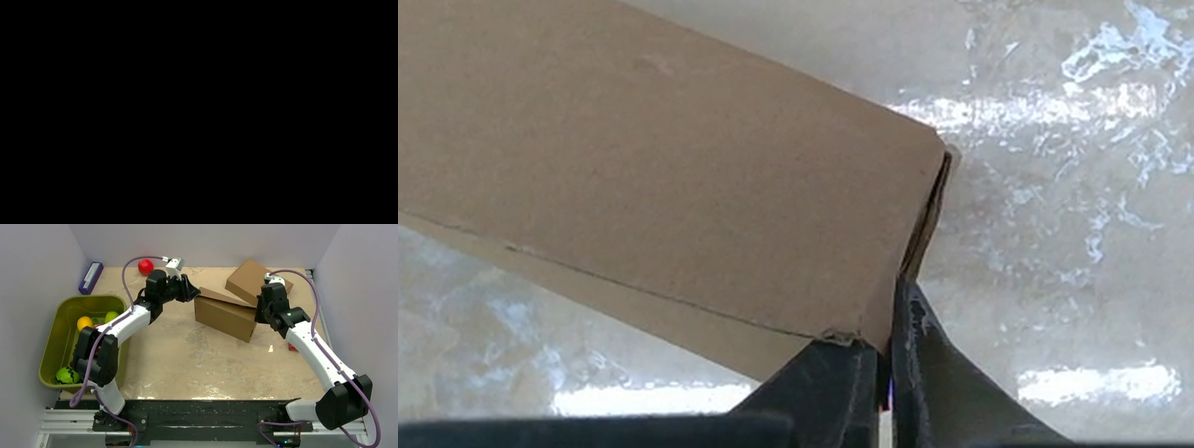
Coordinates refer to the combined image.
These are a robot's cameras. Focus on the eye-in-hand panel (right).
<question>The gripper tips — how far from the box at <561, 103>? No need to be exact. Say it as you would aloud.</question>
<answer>Seven centimetres.</answer>
